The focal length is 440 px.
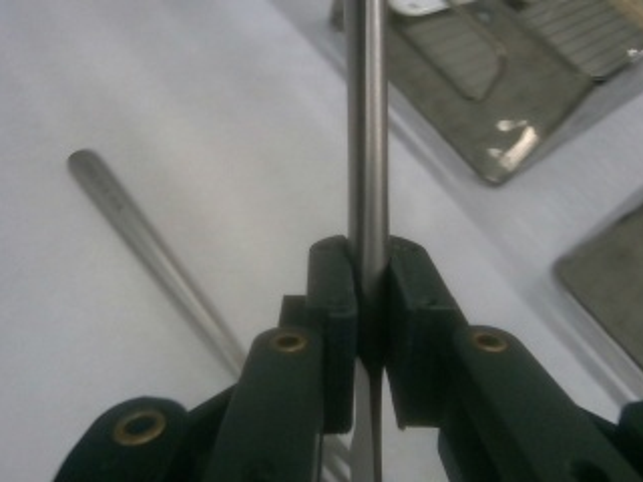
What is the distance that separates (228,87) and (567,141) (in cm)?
19.8

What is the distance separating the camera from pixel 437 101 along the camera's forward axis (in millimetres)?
234

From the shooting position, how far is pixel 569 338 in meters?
0.202

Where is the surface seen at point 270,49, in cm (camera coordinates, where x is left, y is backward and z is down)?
(3.0, -25.2, -11.1)

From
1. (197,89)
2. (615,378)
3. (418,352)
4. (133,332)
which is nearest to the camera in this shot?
(418,352)

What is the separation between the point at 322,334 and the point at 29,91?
0.212 metres

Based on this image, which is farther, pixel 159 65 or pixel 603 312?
pixel 159 65

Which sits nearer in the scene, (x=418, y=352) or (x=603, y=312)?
(x=418, y=352)

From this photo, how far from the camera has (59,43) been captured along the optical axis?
0.224 meters

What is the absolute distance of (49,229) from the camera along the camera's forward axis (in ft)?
0.585

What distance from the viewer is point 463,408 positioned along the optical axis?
0.216 feet

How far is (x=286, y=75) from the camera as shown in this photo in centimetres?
24.5

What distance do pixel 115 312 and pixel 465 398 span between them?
0.146 meters

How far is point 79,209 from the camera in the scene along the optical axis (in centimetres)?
18.5

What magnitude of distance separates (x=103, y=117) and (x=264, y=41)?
10.2 cm

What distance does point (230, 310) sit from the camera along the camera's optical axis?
178 mm

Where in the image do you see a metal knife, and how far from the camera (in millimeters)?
(366,121), 84 millimeters

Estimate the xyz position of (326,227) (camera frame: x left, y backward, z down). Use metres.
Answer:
(-0.002, -0.205, -0.006)
